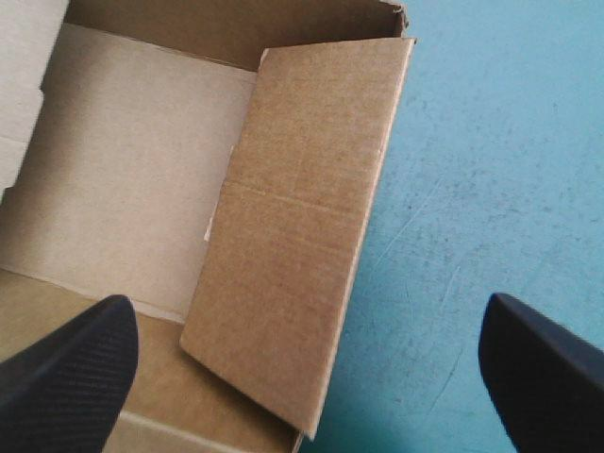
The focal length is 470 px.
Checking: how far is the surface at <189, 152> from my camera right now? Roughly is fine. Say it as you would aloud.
Three hundred twenty-three millimetres.

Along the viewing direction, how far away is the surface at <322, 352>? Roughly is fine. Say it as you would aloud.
One hundred ninety-six millimetres.

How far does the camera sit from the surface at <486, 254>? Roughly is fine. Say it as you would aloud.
Three hundred four millimetres.

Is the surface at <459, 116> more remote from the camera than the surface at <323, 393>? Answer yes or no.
Yes.

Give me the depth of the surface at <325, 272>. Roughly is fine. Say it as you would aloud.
Two hundred four millimetres.

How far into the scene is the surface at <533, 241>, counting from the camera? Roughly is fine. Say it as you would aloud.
Three hundred four millimetres.

